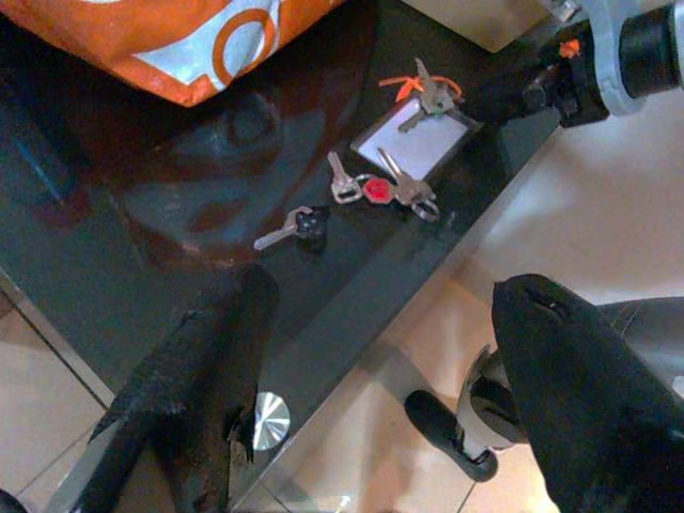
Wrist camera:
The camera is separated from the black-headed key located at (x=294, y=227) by 279 mm.
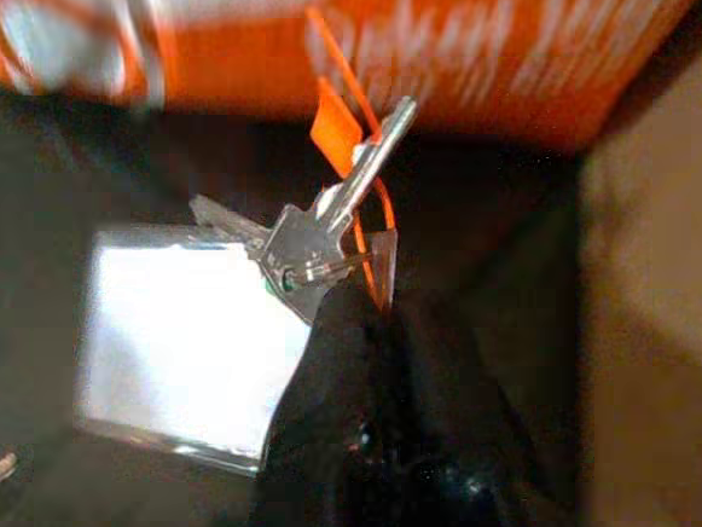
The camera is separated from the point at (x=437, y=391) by 65 mm.
